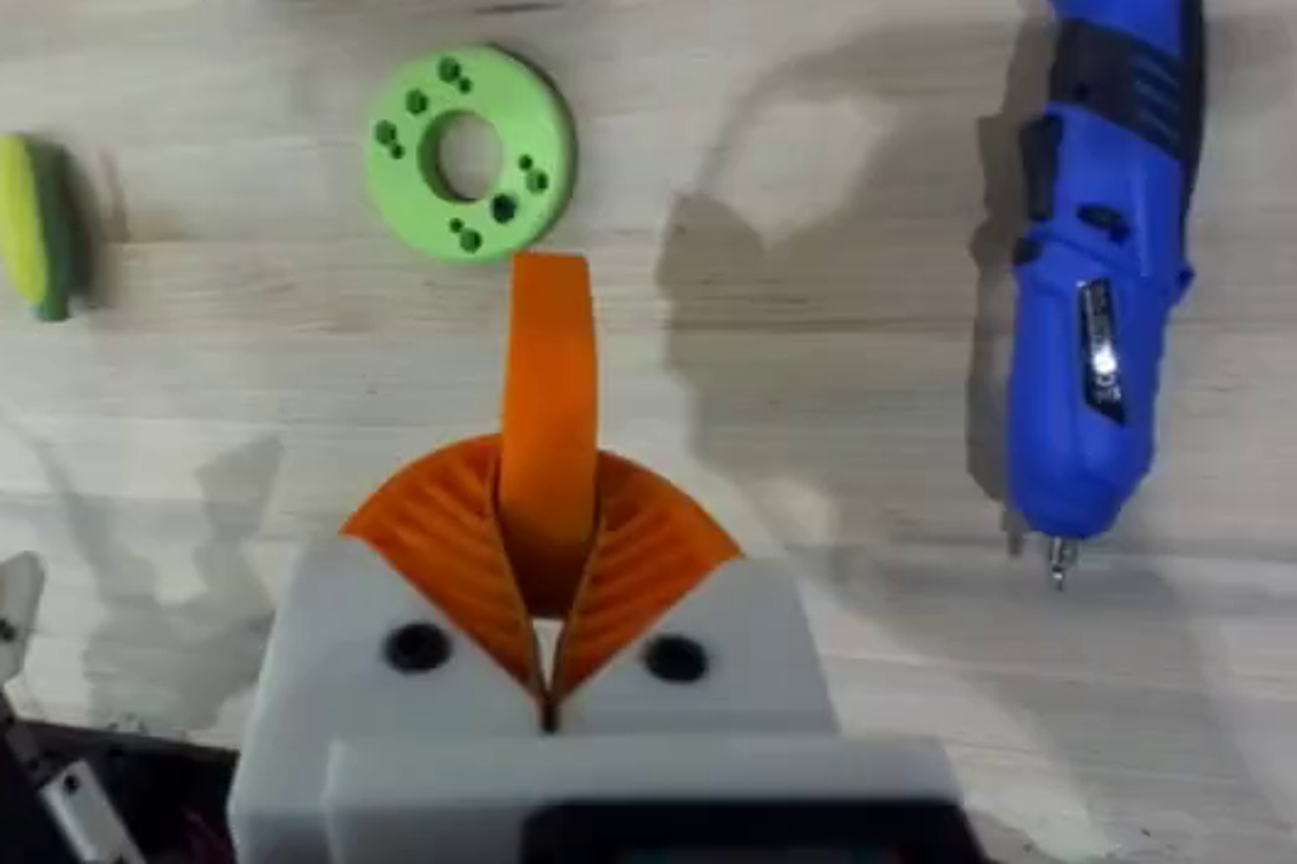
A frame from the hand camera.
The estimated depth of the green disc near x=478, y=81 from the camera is 14.3 inches.
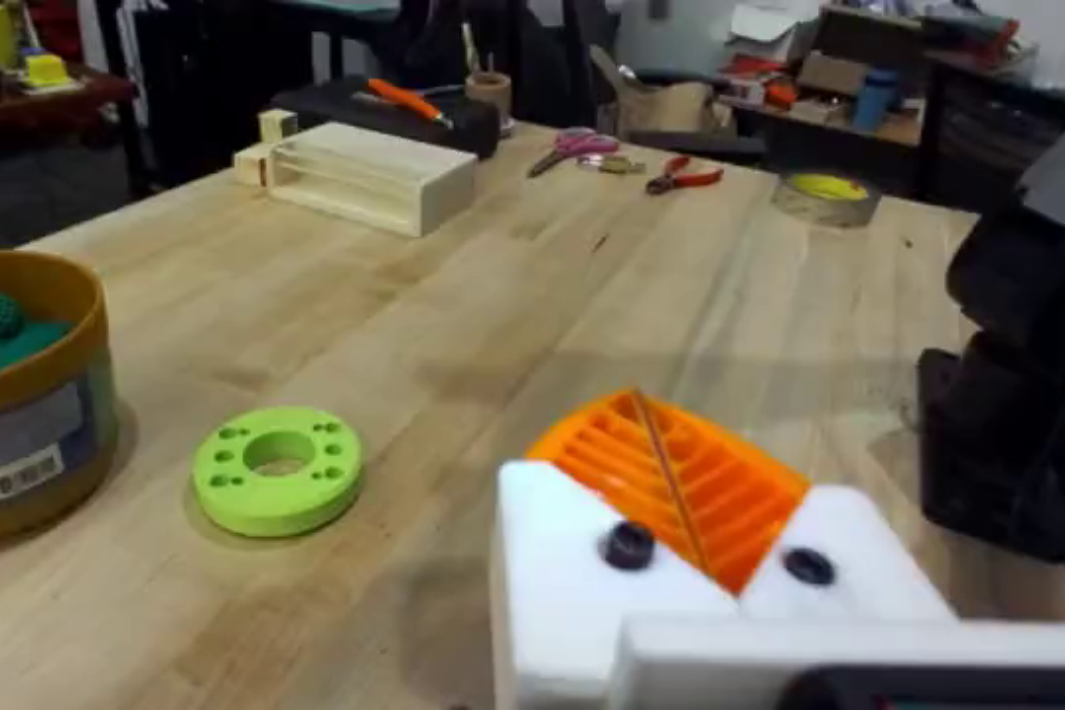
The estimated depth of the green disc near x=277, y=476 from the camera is 15.5 inches.
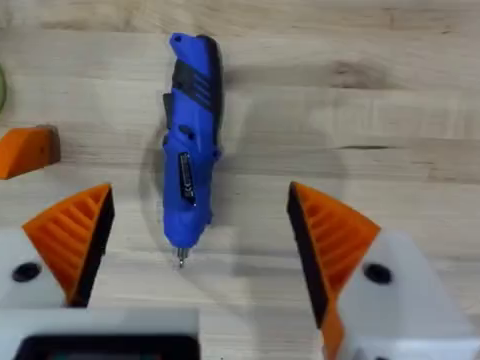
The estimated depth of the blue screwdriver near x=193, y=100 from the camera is 13.1 inches.
